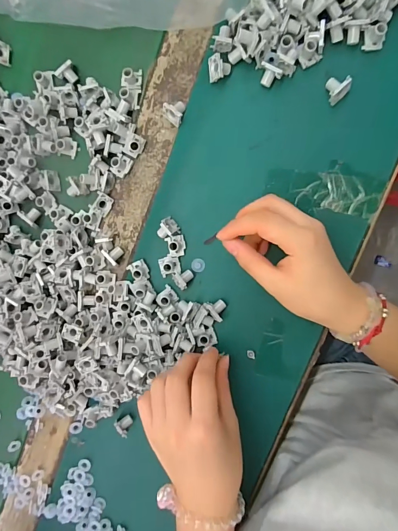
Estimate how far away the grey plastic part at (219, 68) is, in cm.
31.6
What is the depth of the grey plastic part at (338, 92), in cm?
30.6
